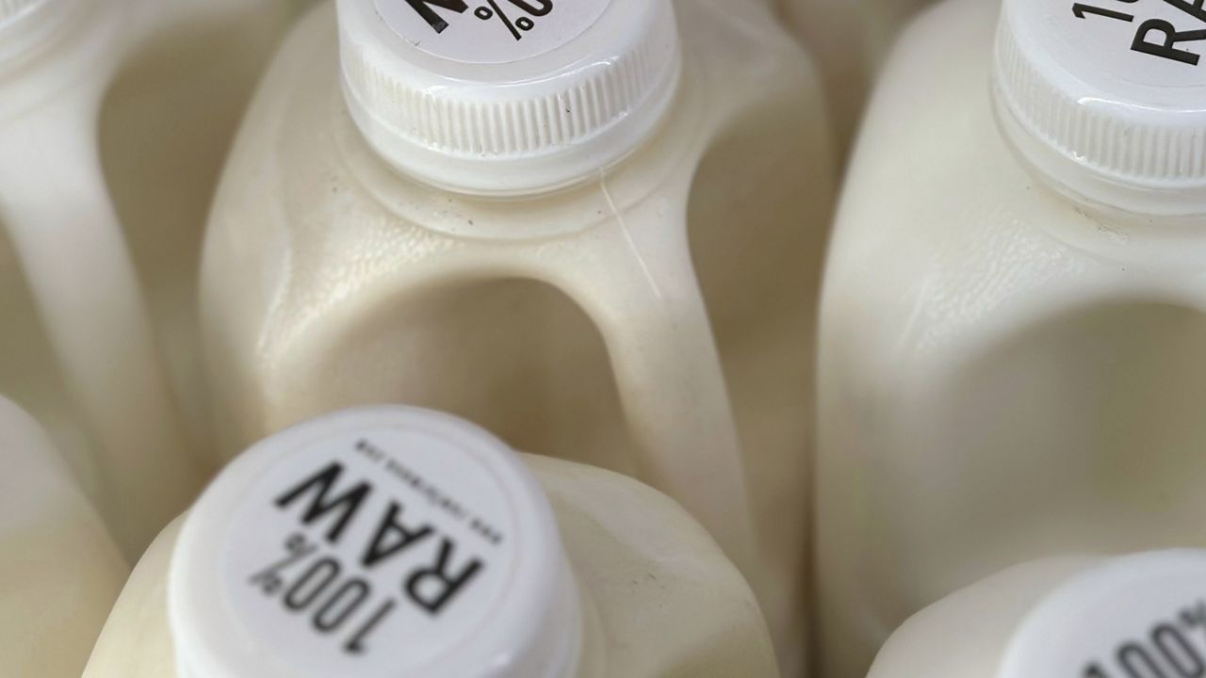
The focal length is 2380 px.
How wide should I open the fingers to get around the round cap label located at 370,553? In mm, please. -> Approx. 30mm
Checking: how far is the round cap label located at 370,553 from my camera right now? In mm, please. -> Approx. 237mm
